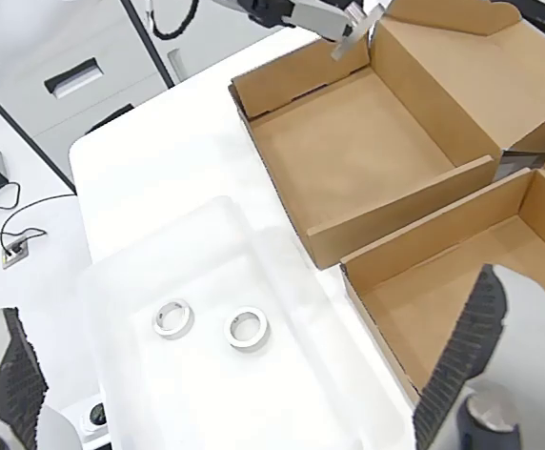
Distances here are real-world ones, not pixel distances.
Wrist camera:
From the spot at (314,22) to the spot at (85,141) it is 576 mm.
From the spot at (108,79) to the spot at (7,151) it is 1533 mm.
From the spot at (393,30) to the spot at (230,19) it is 539 mm.
